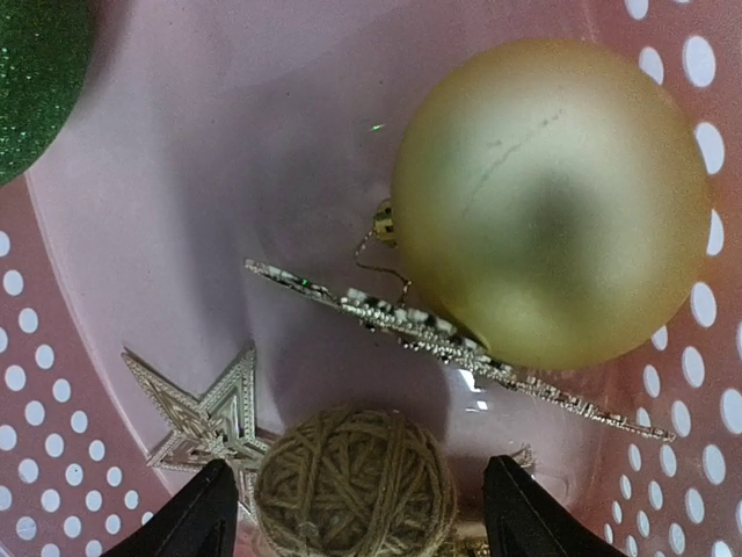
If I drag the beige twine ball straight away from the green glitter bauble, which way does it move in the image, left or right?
right
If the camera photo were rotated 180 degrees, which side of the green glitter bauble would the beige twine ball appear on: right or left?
left
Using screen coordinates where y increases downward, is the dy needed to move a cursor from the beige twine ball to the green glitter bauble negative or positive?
negative
